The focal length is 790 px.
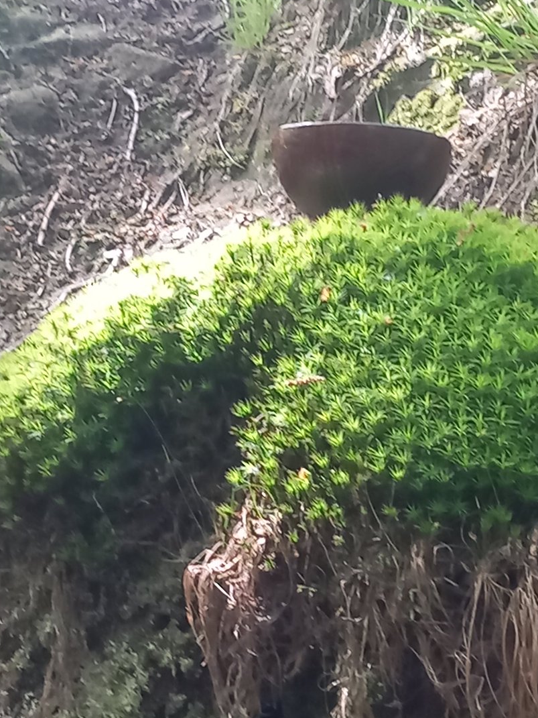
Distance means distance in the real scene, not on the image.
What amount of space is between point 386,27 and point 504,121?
741mm

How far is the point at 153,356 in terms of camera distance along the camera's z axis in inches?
63.2

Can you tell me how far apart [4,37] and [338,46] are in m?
1.60

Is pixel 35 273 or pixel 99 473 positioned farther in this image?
pixel 35 273

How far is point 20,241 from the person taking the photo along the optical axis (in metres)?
3.02

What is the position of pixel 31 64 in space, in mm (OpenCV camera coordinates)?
(-1045, -1296, 3486)

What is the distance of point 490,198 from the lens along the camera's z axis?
2209 millimetres

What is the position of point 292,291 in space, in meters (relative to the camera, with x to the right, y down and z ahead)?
(0.05, -0.14, 1.59)

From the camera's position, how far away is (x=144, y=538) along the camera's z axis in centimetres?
161

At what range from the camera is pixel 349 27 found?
2885mm

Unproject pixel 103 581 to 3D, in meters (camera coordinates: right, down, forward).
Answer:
(-0.33, 0.45, 1.59)

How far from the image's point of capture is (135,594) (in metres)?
1.57

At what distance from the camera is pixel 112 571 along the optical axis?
1601mm

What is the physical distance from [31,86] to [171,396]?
7.72ft

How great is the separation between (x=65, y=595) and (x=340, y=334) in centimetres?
75

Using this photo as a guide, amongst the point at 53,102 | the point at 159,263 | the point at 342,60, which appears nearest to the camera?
the point at 159,263

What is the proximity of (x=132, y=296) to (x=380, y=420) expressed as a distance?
74 cm

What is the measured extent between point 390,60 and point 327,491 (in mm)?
1958

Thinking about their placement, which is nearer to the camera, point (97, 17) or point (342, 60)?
point (342, 60)

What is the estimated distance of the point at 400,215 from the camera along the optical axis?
177 centimetres

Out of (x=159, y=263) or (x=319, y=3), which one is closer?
(x=159, y=263)

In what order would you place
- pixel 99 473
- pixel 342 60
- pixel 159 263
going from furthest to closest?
pixel 342 60 > pixel 159 263 > pixel 99 473

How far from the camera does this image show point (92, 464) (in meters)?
1.57
